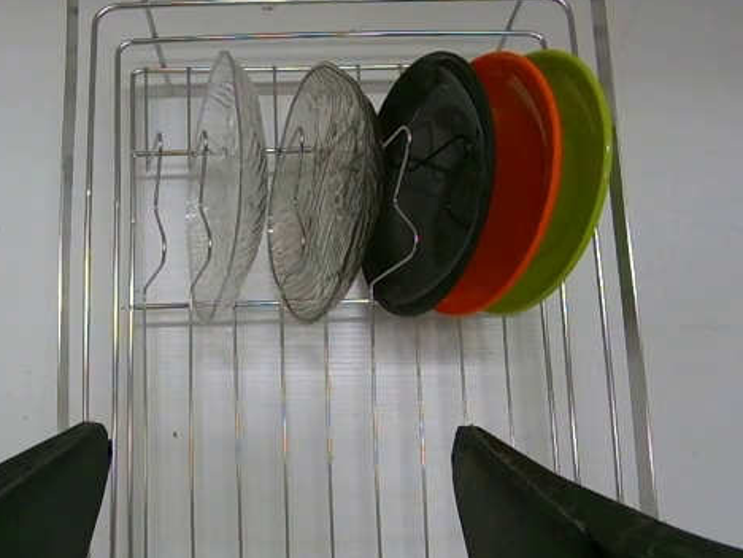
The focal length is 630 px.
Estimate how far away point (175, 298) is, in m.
0.440
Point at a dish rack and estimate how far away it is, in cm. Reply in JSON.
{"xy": [277, 544], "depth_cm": 42.1}
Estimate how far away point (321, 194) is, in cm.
36.0
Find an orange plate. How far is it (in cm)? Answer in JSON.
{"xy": [527, 131], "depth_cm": 32.2}
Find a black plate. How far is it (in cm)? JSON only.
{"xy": [435, 99], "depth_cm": 34.4}
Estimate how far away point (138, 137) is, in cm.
45.4
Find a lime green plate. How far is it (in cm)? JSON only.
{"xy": [588, 148], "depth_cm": 30.8}
